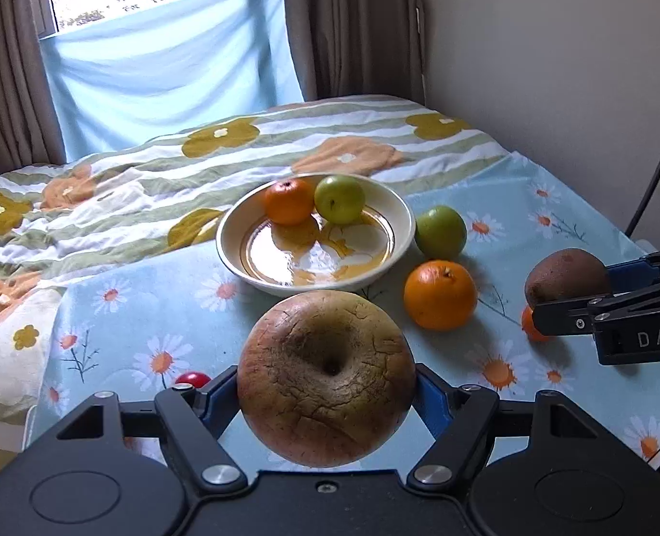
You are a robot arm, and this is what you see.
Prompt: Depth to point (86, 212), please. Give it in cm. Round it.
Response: Looks like 87 cm.

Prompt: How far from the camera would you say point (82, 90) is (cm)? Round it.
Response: 117 cm.

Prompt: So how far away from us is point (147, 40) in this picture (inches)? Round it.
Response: 46 in from the camera.

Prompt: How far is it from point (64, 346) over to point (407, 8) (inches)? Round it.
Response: That's roughly 64 in.

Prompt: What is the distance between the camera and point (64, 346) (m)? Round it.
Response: Looks like 0.30 m.

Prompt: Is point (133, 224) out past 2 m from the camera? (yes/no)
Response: no

